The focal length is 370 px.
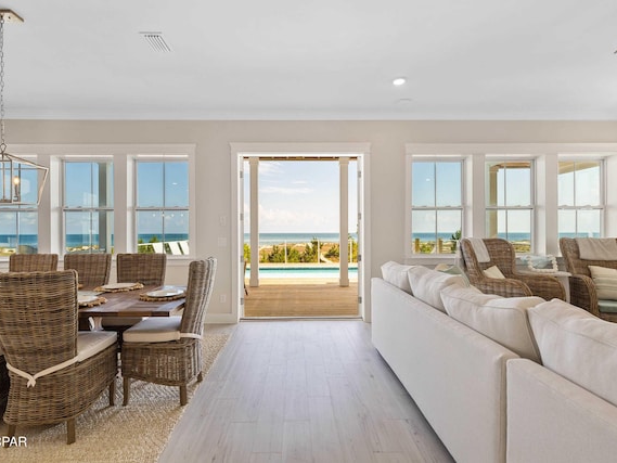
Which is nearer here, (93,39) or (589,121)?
(93,39)

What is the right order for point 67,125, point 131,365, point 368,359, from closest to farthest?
point 131,365 → point 368,359 → point 67,125

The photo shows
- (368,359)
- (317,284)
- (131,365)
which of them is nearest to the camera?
(131,365)

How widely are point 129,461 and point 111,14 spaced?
2913 millimetres

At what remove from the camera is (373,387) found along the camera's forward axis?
113 inches

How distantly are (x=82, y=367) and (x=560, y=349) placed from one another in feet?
7.97

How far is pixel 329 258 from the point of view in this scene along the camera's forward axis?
11943mm

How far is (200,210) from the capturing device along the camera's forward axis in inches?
192

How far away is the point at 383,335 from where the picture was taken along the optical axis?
3276 millimetres

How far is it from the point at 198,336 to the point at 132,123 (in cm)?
338

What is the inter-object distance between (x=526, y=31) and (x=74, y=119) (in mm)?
5111

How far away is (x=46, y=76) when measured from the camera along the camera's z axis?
368 cm

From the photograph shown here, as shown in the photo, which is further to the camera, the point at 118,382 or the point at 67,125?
the point at 67,125

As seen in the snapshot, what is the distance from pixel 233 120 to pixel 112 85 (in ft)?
4.88

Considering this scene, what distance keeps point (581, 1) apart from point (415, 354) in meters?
2.66

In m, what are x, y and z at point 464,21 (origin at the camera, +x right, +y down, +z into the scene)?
(1.17, -1.57, 2.83)

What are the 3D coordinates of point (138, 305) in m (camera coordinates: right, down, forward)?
(-1.18, 0.51, 2.53)

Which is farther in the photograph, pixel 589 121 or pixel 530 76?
pixel 589 121

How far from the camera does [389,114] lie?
497cm

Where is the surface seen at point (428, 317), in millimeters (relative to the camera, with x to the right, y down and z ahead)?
(697, 498, 2185)

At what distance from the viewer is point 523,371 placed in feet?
4.29

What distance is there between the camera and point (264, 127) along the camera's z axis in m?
4.92

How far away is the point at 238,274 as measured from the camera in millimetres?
4931
